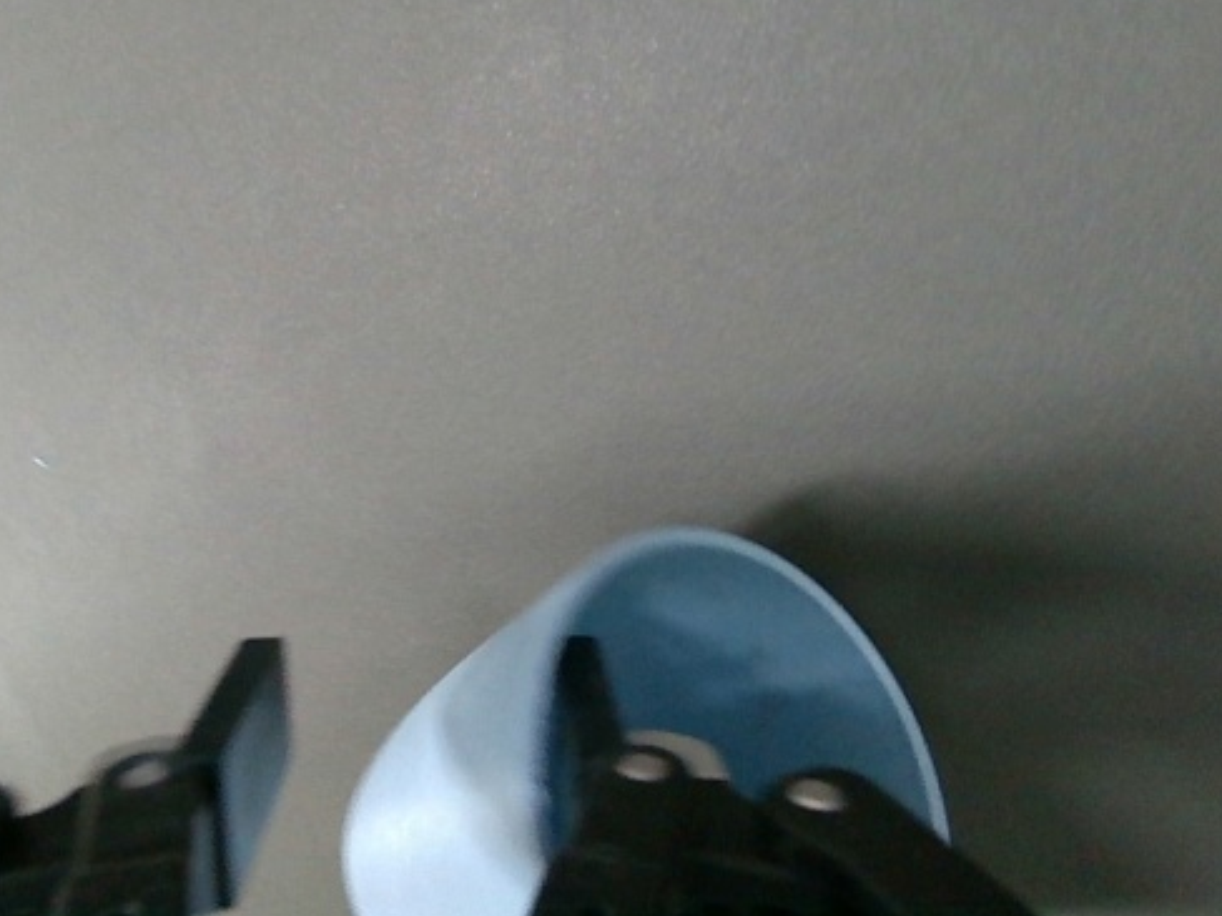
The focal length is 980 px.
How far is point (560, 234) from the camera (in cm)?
18.7
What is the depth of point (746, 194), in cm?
16.2
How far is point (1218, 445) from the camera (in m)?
0.13
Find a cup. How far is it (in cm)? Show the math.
Location: (749, 643)
Endpoints: (349, 805), (885, 662)
Size in the image = sqrt((885 - 349)**2 + (805 - 662)**2) = 555 px
Physical size ~ 10.2 cm
Depth = focal length * physical size / size in the image = 980 * 10.2 / 555 = 18.0 cm
